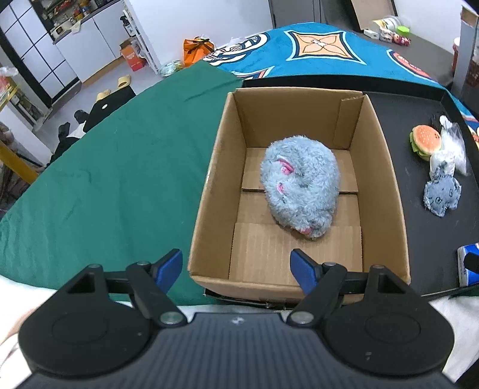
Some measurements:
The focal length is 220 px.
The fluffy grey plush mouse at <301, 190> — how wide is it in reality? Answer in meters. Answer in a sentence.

Measured across, the fluffy grey plush mouse at <301, 190> comes to 0.076 meters.

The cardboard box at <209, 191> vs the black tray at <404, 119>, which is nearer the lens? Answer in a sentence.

Of the black tray at <404, 119> and the cardboard box at <209, 191>, the one nearer the lens is the cardboard box.

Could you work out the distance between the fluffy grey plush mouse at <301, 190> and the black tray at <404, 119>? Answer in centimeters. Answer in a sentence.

The segment joining the fluffy grey plush mouse at <301, 190> and the black tray at <404, 119> has a length of 25.5 centimeters.

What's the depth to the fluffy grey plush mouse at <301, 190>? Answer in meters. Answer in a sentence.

Looking through the camera, the fluffy grey plush mouse at <301, 190> is about 0.184 meters away.

